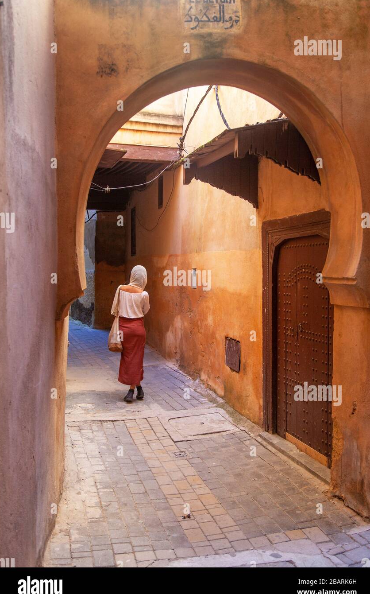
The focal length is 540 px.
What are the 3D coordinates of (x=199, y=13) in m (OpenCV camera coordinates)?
(0.11, -2.07, 3.93)

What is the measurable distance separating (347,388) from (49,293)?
2.56 metres

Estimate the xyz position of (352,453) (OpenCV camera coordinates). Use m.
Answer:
(1.38, 1.28, 4.39)

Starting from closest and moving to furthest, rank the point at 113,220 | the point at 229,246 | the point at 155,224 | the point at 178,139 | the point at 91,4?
the point at 91,4, the point at 229,246, the point at 178,139, the point at 155,224, the point at 113,220

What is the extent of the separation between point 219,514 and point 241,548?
587mm

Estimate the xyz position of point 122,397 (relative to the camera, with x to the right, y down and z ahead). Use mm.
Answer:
(-949, 1530, 8130)

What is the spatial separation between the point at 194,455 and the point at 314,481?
139 centimetres

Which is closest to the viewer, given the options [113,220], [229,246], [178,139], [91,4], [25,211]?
[25,211]

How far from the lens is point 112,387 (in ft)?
29.0

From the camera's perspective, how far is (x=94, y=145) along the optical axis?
12.5 feet

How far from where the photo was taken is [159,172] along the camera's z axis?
11976 mm

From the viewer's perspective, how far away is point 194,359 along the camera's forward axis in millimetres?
9495

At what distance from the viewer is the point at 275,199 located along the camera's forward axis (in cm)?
618

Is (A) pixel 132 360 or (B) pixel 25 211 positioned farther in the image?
(A) pixel 132 360

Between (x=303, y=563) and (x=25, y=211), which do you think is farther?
(x=303, y=563)

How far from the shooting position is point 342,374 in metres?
4.53

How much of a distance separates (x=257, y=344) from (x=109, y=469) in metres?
2.40

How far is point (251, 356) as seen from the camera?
22.5 feet

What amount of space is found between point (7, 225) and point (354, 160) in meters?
2.82

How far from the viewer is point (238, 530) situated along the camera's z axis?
4.16m

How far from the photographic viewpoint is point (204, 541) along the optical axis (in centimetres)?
400

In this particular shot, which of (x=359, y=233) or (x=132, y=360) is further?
(x=132, y=360)

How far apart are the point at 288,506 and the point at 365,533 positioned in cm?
74
